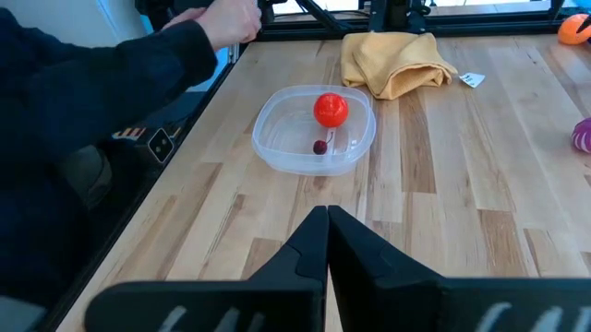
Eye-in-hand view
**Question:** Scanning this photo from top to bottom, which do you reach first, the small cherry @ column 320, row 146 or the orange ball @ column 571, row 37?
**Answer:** The orange ball

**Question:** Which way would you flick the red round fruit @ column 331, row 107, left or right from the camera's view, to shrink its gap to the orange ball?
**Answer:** Right

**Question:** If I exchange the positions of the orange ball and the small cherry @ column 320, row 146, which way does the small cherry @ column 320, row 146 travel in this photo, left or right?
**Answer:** Right

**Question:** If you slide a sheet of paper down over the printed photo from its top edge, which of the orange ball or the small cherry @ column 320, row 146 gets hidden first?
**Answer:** The orange ball

